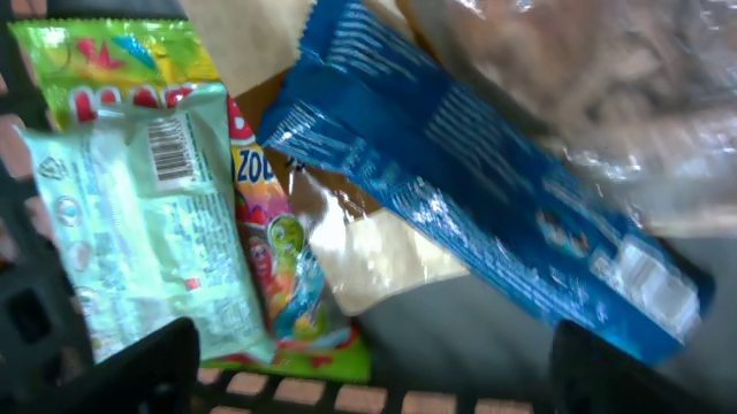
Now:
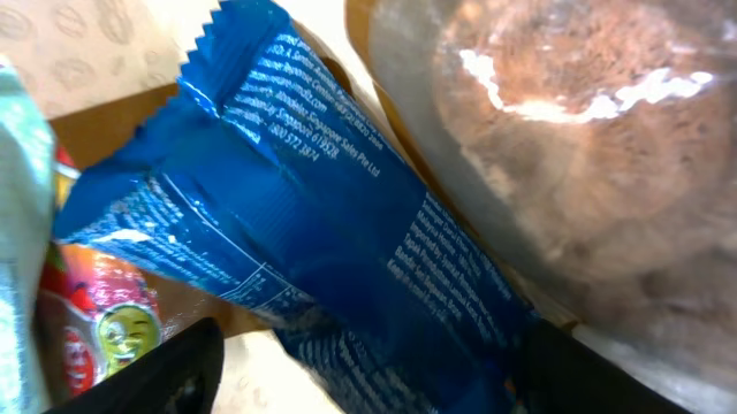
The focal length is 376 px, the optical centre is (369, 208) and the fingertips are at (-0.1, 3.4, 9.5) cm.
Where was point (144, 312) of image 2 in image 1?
[293, 220]
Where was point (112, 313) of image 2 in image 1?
[276, 221]
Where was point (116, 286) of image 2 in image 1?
[276, 205]
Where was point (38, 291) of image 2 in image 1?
[236, 221]
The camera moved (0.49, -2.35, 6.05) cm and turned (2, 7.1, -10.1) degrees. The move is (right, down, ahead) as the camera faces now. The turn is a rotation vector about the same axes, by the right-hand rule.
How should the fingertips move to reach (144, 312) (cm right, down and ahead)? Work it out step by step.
In image 1: (293, 220)
Lens distortion: small
Without the rotation = (293, 220) rotated by (-2, -7.1, 10.1) degrees = (241, 216)
Parallax in x = 241 - 144 = 97 px
Pixels from centre = 241 - 369 = -128 px
Depth = (focal length × move right - pixels from centre × move ahead) / parallax = (376 × 0.49 - (-128) × 6.05) / 97 = (184.24 - (-774.4)) / 97 = 958.64 / 97 = 9.9 cm
Right of the camera = (x - centre x) × depth / focal length = (144 - 369) × 9.9 / 376 = -5.9 cm
Down from the camera = (y - centre y) × depth / focal length = (312 - 208) × 9.9 / 376 = 2.7 cm
From the fingertips = (right, down, depth) - fingertips = (-5.9, 2.7, 9.9) - (-0.1, 3.4, 9.5) = (-5.8, -0.7, 0.4) cm
If I closed now, would that point be between the fingertips? no
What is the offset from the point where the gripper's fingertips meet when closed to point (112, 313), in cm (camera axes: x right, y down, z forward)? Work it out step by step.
In image 1: (276, 221)
Lens distortion: small
Without the rotation = (276, 221) rotated by (-2, -7.1, 10.1) degrees = (223, 213)
Parallax in x = 223 - 112 = 111 px
Pixels from centre = 223 - 369 = -146 px
Depth = (focal length × move right - pixels from centre × move ahead) / parallax = (376 × 0.49 - (-146) × 6.05) / 111 = (184.24 - (-883.3)) / 111 = 1067.54 / 111 = 9.6 cm
Right of the camera = (x - centre x) × depth / focal length = (112 - 369) × 9.6 / 376 = -6.6 cm
Down from the camera = (y - centre y) × depth / focal length = (313 - 208) × 9.6 / 376 = 2.7 cm
From the fingertips = (right, down, depth) - fingertips = (-6.6, 2.7, 9.6) - (-0.1, 3.4, 9.5) = (-6.5, -0.7, 0.1) cm
If I closed now, would that point be between the fingertips? no
